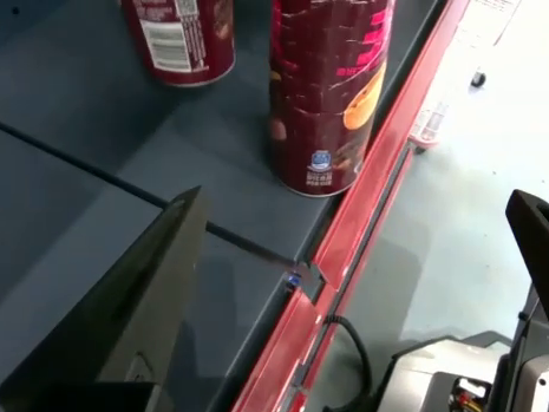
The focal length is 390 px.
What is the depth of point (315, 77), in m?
0.19
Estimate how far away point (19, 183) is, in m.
0.26
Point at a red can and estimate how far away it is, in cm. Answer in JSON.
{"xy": [181, 28], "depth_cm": 24.3}
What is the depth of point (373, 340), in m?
1.16
